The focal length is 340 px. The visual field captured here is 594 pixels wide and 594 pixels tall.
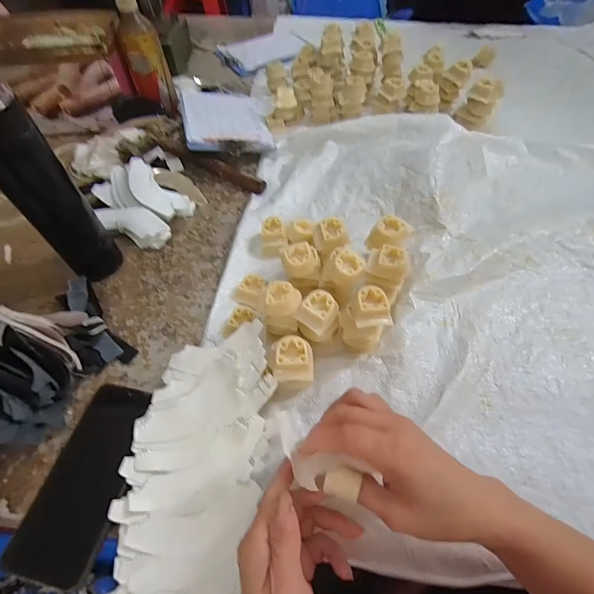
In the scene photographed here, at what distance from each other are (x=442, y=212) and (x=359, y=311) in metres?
0.248

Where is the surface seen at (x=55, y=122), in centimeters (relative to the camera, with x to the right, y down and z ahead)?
(-45.4, -32.8, 63.8)

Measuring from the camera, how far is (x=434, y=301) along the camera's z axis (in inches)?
16.60

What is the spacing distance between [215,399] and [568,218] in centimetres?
54.6

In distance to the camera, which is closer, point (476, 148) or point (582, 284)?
point (582, 284)

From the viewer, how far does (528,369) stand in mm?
376

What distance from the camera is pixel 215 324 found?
0.415 meters

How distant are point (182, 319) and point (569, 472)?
436 millimetres

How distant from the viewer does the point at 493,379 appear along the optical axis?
0.370 metres

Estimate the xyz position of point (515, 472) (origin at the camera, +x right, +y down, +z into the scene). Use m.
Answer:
(0.206, 0.166, 0.320)

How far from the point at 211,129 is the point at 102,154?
0.188 meters

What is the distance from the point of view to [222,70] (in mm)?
791

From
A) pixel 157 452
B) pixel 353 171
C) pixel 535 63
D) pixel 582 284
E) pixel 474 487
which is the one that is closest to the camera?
pixel 474 487

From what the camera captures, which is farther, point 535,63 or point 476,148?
point 535,63

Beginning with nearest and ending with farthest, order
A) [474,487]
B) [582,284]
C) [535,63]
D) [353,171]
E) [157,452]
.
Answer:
[474,487] → [157,452] → [582,284] → [353,171] → [535,63]

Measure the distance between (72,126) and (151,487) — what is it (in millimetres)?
670

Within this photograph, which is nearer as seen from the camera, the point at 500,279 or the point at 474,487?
the point at 474,487

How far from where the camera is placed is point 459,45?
85.2cm

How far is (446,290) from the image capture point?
425 mm

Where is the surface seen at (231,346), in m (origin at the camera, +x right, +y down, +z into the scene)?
(-0.069, 0.052, 0.356)

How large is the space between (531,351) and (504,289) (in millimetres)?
87

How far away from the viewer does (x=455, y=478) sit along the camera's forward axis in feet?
0.732

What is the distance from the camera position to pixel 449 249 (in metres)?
0.469
